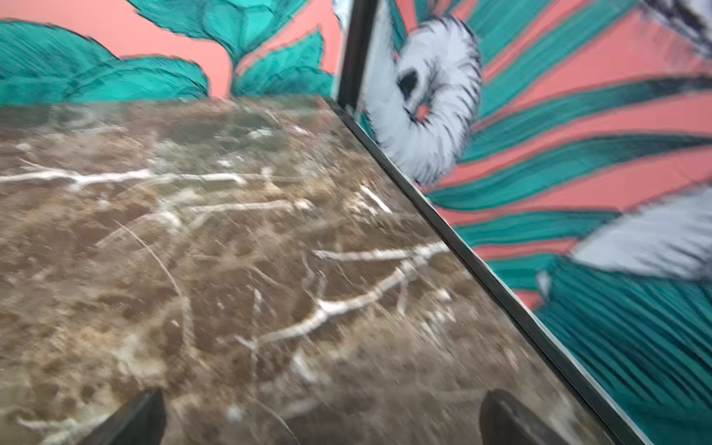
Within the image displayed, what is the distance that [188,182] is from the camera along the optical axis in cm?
27.1

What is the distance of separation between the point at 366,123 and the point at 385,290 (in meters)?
0.341

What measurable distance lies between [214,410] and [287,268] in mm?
97

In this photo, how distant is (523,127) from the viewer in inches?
11.71

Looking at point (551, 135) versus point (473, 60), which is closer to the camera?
point (551, 135)

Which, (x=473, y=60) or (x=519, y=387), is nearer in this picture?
(x=519, y=387)

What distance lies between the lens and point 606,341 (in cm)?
26.5

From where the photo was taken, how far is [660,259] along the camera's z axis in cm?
23.0

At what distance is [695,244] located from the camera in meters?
0.215

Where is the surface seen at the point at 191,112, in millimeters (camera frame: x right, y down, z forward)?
(-196, -122, 355)

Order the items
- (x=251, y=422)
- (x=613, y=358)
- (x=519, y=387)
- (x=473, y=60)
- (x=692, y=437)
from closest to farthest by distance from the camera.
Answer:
(x=251, y=422), (x=519, y=387), (x=692, y=437), (x=613, y=358), (x=473, y=60)

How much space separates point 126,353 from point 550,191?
326mm

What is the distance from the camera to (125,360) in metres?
0.160

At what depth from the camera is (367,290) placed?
232 mm

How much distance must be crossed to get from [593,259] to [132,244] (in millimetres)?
346

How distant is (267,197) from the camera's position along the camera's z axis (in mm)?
280

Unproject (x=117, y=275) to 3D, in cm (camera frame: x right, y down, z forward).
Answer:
(-16.0, 3.3, 19.3)

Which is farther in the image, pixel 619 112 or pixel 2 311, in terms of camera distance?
pixel 619 112

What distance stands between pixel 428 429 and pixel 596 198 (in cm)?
19.9

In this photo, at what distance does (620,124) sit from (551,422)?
187mm

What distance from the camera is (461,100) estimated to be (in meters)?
0.349

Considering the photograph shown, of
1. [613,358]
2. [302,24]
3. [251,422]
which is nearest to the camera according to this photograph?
[251,422]

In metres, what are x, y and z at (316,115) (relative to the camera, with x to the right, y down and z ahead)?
(-0.054, -0.129, 0.411)
